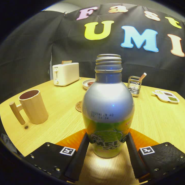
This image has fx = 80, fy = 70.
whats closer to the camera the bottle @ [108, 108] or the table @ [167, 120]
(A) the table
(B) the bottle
(B) the bottle
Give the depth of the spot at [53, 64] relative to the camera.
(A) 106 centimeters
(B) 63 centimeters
(A) 106 centimeters
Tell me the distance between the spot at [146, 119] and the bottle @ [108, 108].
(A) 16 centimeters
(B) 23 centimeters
(B) 23 centimeters
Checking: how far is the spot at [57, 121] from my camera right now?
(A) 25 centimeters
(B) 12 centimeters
(A) 25 centimeters
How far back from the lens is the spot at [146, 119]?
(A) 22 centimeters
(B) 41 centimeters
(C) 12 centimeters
(A) 22 centimeters
